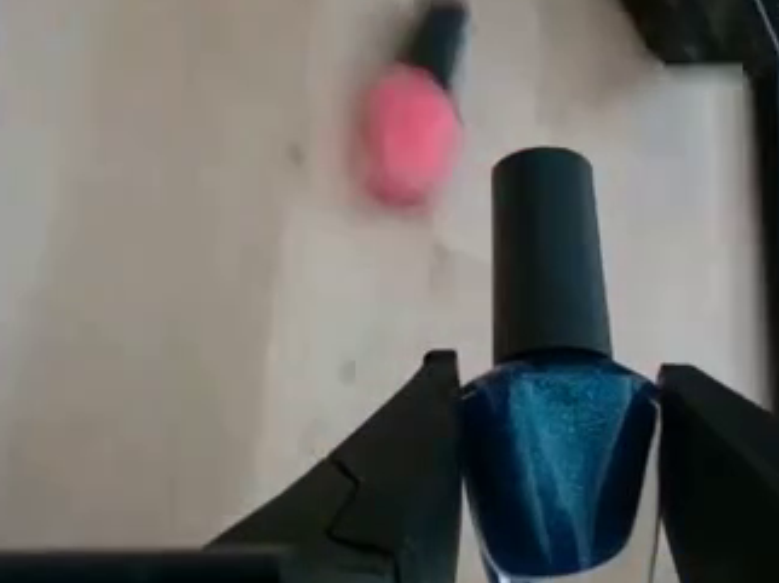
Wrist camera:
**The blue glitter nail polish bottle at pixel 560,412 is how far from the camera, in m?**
~0.090 meters

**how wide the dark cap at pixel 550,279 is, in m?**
~0.014 meters

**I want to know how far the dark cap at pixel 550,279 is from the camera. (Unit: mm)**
~102 millimeters

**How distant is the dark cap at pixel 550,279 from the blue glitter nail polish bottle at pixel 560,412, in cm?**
~1.9 centimeters

